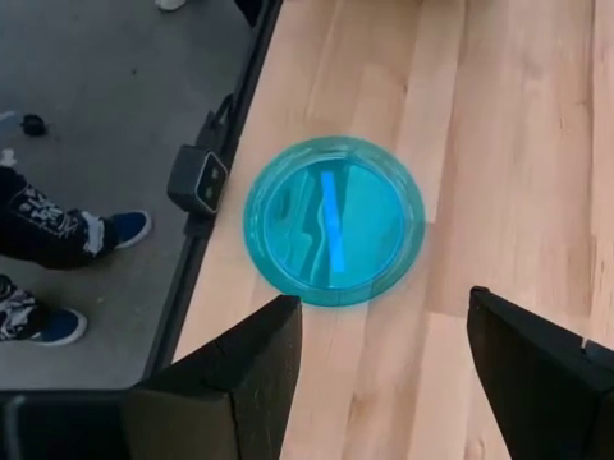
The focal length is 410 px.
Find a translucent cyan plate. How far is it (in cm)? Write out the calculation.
Position in the image: (335, 211)
Endpoints: (244, 221), (424, 221)
Size in the image = 424 - 244 = 180 px
True size ≈ 16.2 cm
Depth = focal length × true size / size in the image = 410 × 16.2 / 180 = 36.9 cm
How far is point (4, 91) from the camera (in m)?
1.434
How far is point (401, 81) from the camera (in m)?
0.435
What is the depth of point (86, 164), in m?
1.349
